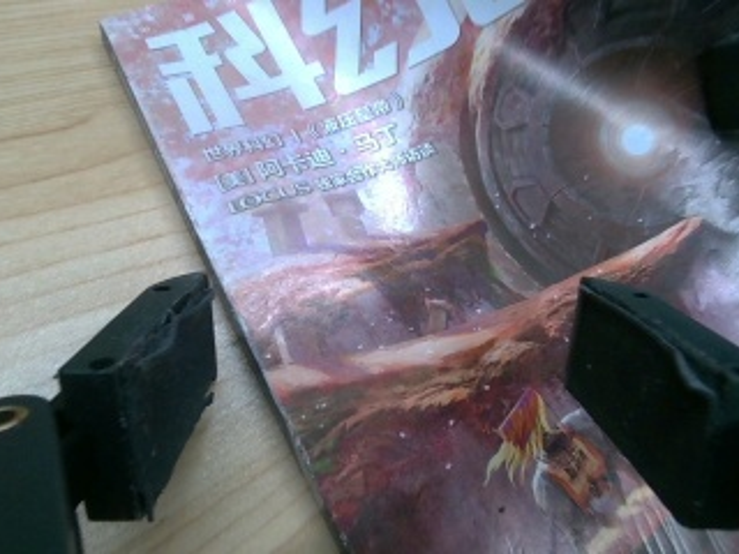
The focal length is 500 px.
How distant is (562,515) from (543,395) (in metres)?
0.021

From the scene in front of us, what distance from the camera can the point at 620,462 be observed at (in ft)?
0.304

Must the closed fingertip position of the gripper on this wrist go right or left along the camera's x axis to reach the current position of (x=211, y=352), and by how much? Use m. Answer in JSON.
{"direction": "left", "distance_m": 0.032}

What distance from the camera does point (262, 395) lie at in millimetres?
99

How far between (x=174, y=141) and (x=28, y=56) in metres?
0.053

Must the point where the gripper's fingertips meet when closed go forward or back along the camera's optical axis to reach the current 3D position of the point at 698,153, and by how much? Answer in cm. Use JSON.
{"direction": "forward", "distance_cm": 3.1}

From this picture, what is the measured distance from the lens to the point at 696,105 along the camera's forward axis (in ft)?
0.473

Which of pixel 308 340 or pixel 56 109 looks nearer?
pixel 308 340

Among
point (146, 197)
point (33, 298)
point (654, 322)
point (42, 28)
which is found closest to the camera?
point (654, 322)

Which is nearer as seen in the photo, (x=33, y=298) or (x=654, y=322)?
(x=654, y=322)

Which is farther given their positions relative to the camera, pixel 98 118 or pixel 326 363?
pixel 98 118

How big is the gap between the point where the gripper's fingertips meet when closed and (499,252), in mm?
28

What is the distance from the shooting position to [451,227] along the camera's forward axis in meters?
0.114

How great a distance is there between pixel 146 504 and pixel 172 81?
11.0 centimetres

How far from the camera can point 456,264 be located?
0.108 meters

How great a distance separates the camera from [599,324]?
0.084 meters

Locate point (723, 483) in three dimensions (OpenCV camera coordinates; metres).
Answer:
(0.043, 0.025, 0.063)

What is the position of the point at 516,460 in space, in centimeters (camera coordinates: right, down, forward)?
(2.5, 3.2, 8.8)

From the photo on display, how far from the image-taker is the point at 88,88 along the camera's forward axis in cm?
13.1

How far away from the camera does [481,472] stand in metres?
0.085

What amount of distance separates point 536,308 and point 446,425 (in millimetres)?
35

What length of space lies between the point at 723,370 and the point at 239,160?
0.098m

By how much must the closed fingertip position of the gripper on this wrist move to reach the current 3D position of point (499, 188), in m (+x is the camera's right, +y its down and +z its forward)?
(0.028, -0.028, 0.011)

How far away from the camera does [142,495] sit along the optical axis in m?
0.063

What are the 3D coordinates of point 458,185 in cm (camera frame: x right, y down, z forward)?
(2.1, -2.2, 12.0)

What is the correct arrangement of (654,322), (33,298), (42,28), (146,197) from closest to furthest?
(654,322), (33,298), (146,197), (42,28)

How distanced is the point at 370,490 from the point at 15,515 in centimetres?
5.8
